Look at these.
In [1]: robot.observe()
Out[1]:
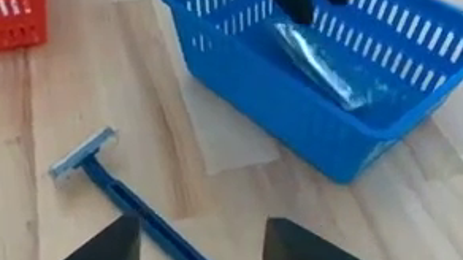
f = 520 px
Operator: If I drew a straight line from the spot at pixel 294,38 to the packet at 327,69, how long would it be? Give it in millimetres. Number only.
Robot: 31
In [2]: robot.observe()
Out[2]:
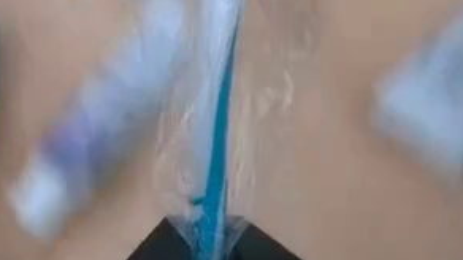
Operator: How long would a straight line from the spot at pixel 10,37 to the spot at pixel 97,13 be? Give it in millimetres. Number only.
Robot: 41
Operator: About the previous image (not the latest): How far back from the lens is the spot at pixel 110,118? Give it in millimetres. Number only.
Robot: 301
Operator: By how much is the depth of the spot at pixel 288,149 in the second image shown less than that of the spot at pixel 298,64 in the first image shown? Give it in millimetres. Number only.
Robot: 142
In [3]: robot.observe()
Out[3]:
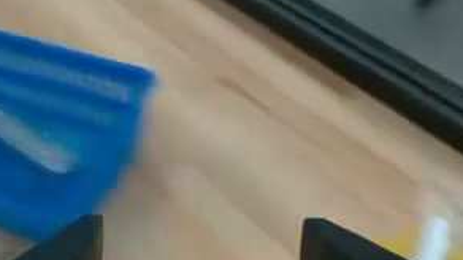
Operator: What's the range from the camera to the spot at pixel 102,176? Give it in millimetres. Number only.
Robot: 268
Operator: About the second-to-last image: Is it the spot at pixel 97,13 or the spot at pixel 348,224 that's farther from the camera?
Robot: spot at pixel 97,13
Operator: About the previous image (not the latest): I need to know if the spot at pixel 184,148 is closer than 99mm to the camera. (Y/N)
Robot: N
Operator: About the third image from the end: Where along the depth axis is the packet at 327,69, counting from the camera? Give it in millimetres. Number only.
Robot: 327
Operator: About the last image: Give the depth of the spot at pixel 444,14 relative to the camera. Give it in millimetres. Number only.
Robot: 1828
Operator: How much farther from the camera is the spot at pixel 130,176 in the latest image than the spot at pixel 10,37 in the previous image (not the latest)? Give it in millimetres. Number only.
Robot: 98
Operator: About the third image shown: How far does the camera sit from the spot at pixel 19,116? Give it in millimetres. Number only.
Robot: 342
